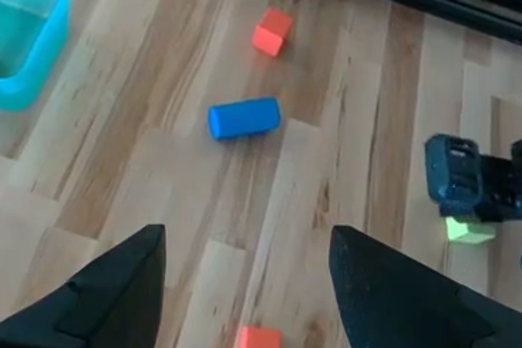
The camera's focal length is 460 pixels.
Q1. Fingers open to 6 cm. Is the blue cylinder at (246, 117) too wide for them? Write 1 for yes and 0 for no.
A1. 0

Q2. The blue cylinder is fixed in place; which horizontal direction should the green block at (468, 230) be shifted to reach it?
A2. left

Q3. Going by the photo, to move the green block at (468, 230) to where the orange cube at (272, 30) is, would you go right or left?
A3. left

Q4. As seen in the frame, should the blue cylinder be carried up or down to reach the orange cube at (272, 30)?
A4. up

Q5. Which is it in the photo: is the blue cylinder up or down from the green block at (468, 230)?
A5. up

